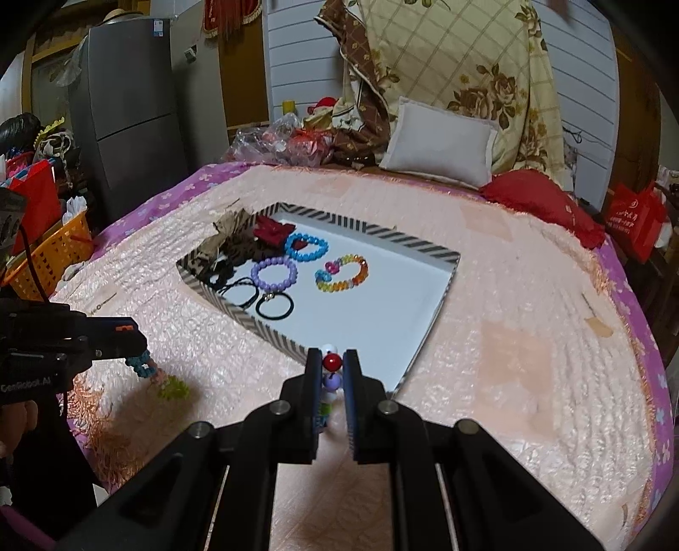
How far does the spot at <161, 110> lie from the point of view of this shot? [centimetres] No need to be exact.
98cm
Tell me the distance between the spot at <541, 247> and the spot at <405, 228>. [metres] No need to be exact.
0.30m
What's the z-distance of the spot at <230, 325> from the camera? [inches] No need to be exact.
11in
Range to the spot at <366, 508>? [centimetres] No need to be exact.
14cm
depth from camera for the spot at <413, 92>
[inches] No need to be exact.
31in
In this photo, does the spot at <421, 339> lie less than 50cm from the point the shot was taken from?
Yes
